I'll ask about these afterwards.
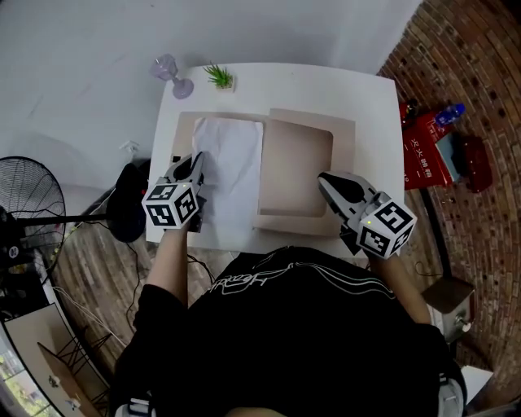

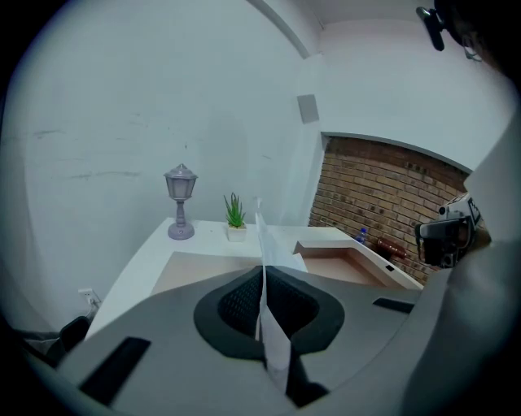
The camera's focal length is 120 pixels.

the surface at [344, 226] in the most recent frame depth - 89.9 cm
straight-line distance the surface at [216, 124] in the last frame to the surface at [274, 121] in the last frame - 38.5 cm
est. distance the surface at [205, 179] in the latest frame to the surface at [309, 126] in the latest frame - 88.9 cm
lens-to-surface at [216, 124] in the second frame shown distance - 44.5 cm
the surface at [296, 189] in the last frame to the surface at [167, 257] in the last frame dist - 93.1 cm
